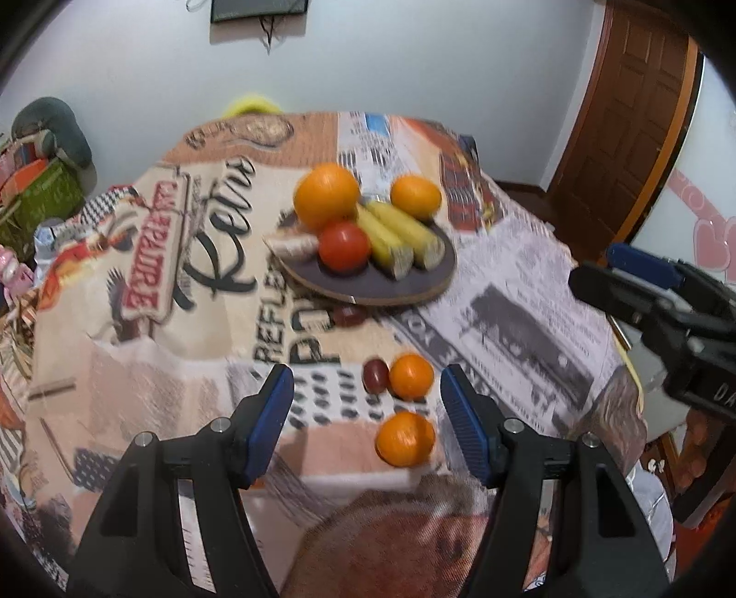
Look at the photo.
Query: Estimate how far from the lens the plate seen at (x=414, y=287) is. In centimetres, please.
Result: Estimated at 26.3 centimetres.
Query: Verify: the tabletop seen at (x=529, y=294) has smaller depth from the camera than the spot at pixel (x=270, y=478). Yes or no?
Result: No.
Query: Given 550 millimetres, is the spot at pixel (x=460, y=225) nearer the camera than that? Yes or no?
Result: Yes.
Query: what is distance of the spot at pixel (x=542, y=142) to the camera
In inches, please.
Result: About 61.5 inches.
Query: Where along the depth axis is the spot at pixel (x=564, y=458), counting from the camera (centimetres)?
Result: Close to 5.5 centimetres.
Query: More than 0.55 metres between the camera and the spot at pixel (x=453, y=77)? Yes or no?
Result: Yes.
